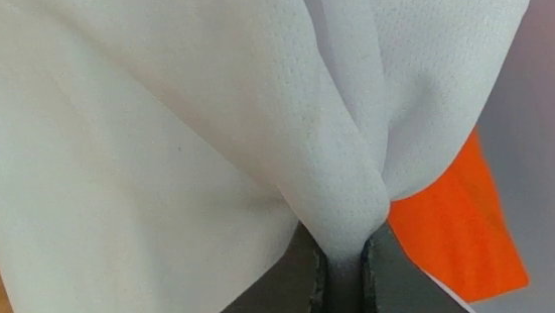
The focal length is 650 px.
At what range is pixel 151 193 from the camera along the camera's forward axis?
6.77 inches

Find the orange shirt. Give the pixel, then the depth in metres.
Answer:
(458, 228), 0.354 metres

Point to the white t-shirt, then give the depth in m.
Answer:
(217, 74), 0.127 m

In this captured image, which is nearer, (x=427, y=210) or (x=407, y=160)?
(x=407, y=160)

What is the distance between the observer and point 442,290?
0.302 ft

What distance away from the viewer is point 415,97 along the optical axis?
5.02 inches

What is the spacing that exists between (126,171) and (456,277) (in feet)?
0.749

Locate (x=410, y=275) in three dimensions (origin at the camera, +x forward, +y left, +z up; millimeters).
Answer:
(98, -20, -18)

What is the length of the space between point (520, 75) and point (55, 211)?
335 millimetres

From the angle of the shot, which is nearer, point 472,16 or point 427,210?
point 472,16

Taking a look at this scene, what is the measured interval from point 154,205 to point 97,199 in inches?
0.68

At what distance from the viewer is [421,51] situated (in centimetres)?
12.6

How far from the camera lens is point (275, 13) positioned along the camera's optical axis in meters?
0.112

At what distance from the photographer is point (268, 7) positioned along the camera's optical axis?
0.113 m

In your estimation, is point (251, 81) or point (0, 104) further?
point (0, 104)

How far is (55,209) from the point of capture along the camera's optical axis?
0.182 metres

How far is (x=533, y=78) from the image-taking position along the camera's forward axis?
0.412 m

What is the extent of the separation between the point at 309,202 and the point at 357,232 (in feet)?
0.033

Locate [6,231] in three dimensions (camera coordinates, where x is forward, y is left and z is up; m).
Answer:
(0.185, 0.072, -0.020)
